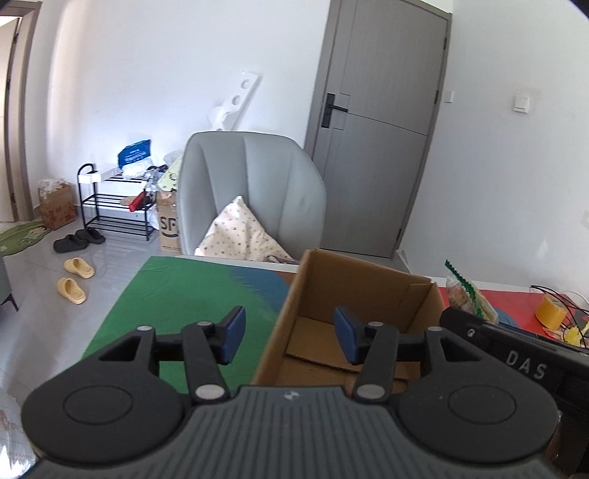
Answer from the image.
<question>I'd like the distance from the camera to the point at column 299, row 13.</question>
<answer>Close to 47.4 in.</answer>
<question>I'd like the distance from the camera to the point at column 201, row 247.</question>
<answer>Close to 24.8 in.</answer>
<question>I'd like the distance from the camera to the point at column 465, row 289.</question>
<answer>Close to 5.8 in.</answer>
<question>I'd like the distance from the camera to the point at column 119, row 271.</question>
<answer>Close to 54.5 in.</answer>
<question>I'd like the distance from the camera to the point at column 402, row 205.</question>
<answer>Close to 71.5 in.</answer>
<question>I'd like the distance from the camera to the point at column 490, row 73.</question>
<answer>Close to 36.1 in.</answer>
